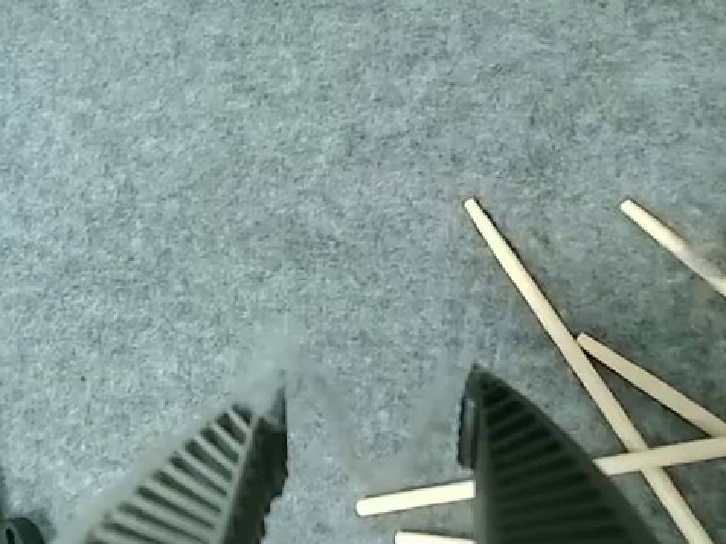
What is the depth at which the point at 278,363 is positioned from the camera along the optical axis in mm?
254

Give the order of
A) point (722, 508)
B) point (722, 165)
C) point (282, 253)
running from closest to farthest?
point (722, 508) < point (722, 165) < point (282, 253)

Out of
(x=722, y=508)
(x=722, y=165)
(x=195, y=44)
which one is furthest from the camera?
(x=195, y=44)

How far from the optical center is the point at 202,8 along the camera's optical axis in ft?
0.995

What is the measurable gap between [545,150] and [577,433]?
9.9cm

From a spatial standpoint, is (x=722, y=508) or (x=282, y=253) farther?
(x=282, y=253)

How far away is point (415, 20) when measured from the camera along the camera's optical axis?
0.276 metres

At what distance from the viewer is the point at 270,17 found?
0.293 metres

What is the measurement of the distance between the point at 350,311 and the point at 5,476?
15.3 centimetres

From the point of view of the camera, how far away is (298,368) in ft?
0.824

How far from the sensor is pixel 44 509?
26.1cm

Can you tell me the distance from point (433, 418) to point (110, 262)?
14.7 centimetres

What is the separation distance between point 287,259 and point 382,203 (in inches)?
1.66

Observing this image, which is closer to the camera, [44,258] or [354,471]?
[354,471]

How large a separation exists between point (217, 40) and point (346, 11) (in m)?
0.058

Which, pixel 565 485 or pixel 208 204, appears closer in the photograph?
pixel 565 485

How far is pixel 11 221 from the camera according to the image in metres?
0.299

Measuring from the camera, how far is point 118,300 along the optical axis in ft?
0.907

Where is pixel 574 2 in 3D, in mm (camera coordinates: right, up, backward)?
(79, 101, -261)

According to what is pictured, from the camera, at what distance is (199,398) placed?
0.258m

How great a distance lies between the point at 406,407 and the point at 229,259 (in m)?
0.090

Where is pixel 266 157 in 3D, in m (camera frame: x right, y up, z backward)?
(-0.039, 0.046, -0.276)

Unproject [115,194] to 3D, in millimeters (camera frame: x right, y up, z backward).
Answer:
(-105, 33, -290)
